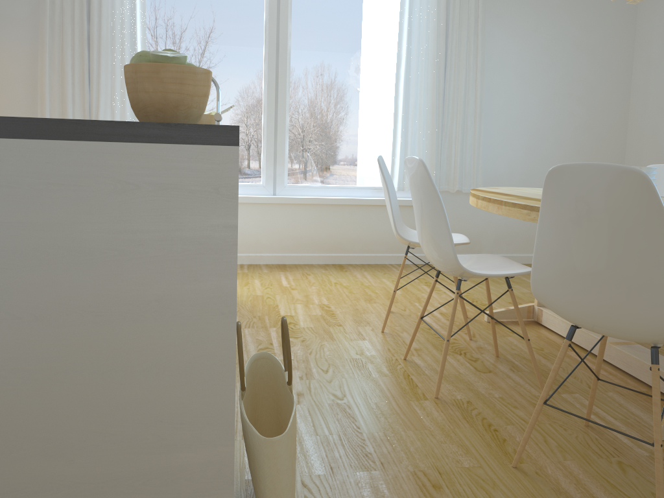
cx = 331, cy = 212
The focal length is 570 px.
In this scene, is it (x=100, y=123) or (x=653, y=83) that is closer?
(x=100, y=123)

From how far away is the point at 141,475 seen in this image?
3.77 feet

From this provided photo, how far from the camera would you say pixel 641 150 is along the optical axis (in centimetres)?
485

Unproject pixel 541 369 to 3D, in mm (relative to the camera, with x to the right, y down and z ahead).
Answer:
(906, 678, 2487)

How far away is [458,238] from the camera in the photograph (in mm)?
3104

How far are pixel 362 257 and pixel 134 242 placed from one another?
3.70m

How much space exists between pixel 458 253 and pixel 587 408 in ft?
9.73

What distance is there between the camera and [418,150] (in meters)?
4.61

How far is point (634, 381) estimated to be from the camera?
2381 millimetres

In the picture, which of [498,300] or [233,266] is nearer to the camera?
[233,266]

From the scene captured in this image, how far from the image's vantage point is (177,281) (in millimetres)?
1122

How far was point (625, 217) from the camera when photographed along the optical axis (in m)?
1.37

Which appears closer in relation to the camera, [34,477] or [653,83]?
[34,477]

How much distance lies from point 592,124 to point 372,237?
2165mm

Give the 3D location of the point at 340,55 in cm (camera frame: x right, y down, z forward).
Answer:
(7, -127, 463)

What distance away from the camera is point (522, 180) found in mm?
4908

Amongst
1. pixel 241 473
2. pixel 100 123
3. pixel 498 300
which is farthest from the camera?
pixel 498 300

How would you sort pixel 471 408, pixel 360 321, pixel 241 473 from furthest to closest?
pixel 360 321 → pixel 471 408 → pixel 241 473

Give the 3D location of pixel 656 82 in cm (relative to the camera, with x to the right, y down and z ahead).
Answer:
(265, -106, 469)

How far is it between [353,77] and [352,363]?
2.80 meters

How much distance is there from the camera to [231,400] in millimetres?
1166

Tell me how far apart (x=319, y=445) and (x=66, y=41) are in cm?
357

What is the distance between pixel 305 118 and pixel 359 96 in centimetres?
48
